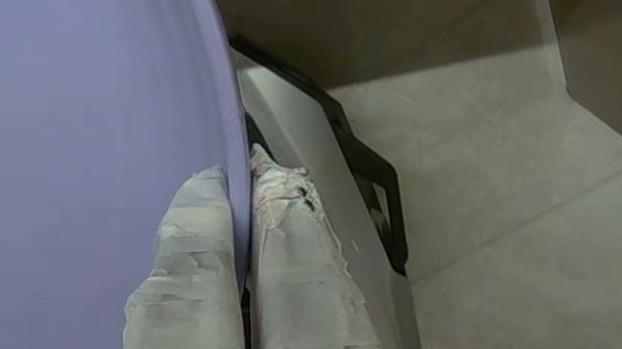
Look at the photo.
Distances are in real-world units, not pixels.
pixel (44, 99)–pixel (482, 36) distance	99.4cm
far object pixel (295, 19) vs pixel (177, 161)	pixel (295, 19)
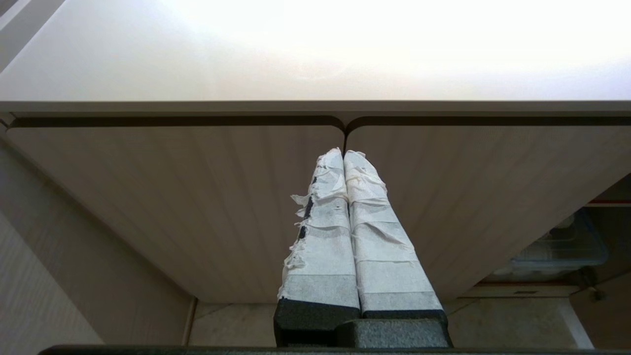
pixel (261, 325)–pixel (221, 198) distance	72.6cm
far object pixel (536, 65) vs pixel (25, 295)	pixel (25, 295)
